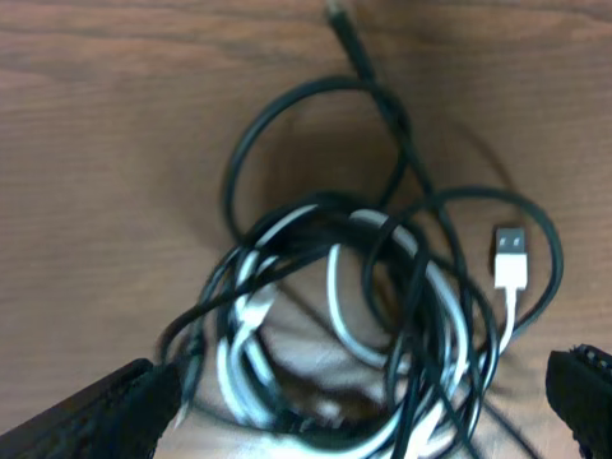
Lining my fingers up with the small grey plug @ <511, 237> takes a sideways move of 70 millimetres right.
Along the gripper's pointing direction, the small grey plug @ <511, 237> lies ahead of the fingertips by 99 millimetres.
